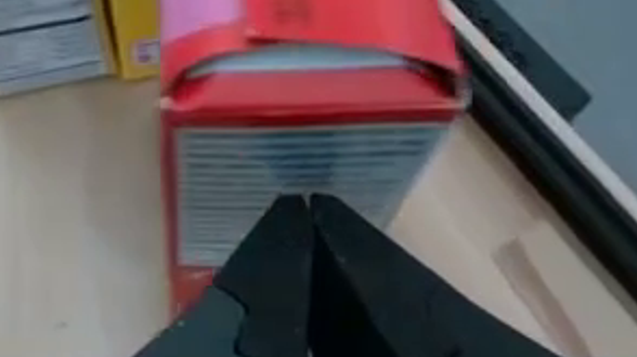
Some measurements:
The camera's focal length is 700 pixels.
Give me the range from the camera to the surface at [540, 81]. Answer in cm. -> The surface at [540, 81] sits about 76.7 cm away.
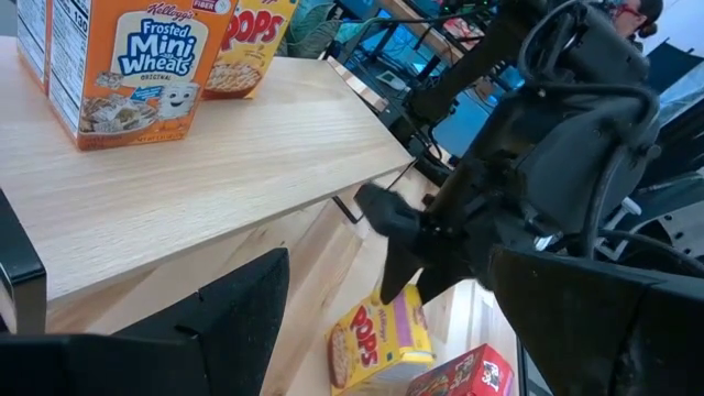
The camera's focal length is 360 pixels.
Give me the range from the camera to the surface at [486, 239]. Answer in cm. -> The surface at [486, 239] sits about 27.2 cm away.
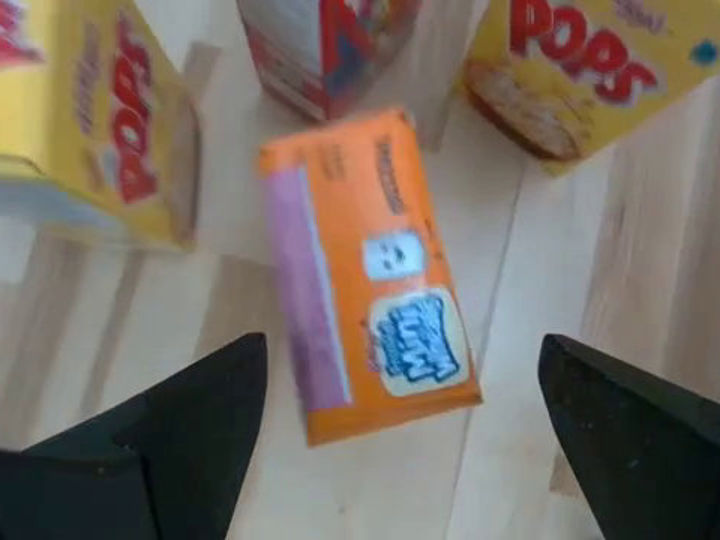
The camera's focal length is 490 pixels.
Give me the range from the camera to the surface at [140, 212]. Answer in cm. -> The surface at [140, 212] sits about 16.5 cm away.
